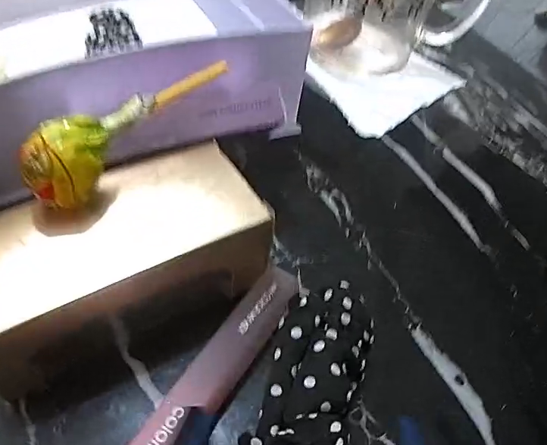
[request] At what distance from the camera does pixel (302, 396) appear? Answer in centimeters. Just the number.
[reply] 11.5
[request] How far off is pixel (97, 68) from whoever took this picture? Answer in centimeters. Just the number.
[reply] 16.2
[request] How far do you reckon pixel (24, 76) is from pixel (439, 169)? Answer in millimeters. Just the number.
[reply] 194
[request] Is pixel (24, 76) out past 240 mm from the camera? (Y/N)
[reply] N
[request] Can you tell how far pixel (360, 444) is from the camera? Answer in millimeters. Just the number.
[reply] 130
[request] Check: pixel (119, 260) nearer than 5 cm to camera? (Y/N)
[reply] N
